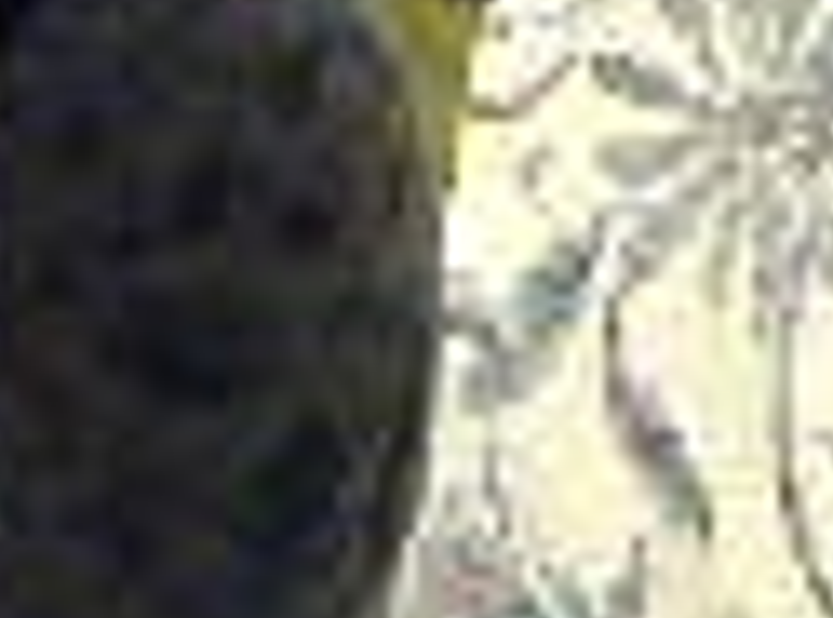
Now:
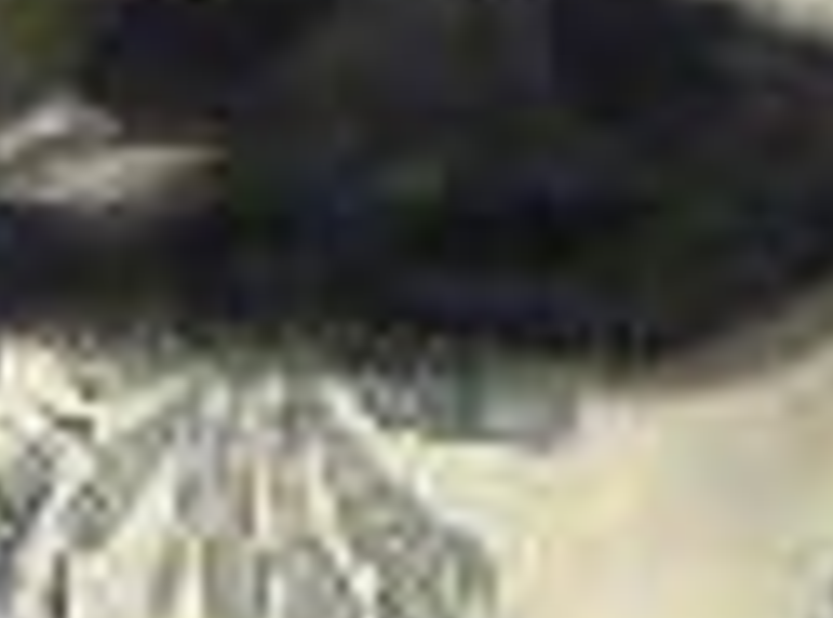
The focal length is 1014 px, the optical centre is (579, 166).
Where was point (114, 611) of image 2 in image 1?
[672, 312]
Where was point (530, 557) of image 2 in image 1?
out of view
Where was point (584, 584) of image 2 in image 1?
out of view
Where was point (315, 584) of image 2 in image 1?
out of view
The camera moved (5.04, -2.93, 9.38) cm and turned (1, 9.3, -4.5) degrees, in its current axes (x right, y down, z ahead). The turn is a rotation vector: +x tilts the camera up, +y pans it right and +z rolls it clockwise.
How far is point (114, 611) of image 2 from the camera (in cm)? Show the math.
Same point in image 1: (672, 312)
Lens distortion: too large to triangulate
Estimated depth ≈ 13.7 cm
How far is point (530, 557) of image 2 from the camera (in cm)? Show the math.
Same point in image 1: out of view, so can't triangulate
Estimated depth ≈ 10.2 cm
